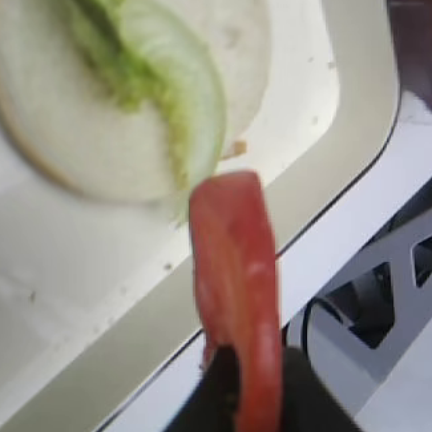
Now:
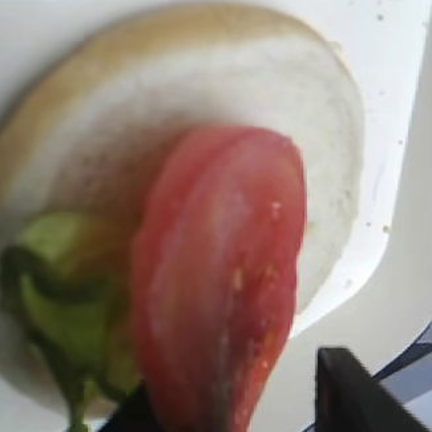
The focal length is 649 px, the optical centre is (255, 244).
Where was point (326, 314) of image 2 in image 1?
[304, 149]
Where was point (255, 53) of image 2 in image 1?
out of view
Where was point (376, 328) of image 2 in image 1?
[348, 148]
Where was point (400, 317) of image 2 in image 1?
[365, 133]
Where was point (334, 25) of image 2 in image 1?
out of view
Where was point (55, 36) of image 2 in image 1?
out of view
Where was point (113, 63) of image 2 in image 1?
out of view
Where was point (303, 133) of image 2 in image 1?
out of view
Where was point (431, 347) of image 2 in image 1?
out of view
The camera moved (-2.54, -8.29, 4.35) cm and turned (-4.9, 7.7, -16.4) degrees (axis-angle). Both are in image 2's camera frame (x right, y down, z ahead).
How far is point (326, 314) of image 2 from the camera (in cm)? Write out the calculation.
In image 1: (304, 149)
Lens distortion: small
Corrected for the turn = (304, 149) rotated by (4.9, -7.7, 16.4) degrees = (251, 98)
Shift in y = 98 - 314 = -216 px
Pixels from centre = 98 - 244 = -146 px
Depth = (focal length * move down - pixels from centre * move ahead) / shift = (649 * (-8.29) - (-146) * 4.35) / (-216) = (-5380.21 - (-635.1)) / (-216) = -4745.11 / (-216) = 22.0 cm
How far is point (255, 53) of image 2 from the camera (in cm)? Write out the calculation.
In image 1: out of view, so can't triangulate
Depth ~ 11.5 cm
